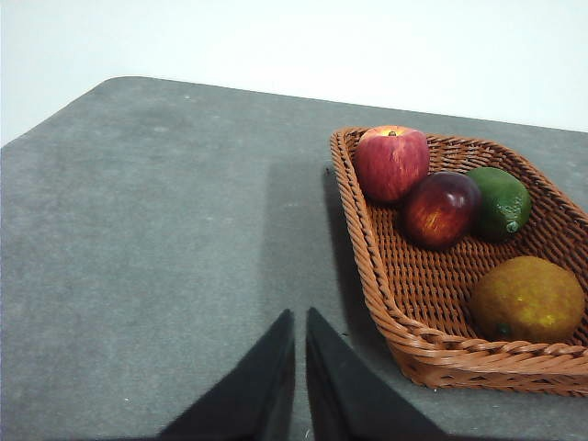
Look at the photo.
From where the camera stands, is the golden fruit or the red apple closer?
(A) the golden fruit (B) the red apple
A
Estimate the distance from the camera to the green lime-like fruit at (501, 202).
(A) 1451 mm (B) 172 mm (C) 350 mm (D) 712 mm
C
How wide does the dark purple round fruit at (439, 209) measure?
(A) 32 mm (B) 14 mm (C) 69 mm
C
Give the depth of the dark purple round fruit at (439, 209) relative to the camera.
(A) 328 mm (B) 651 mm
A
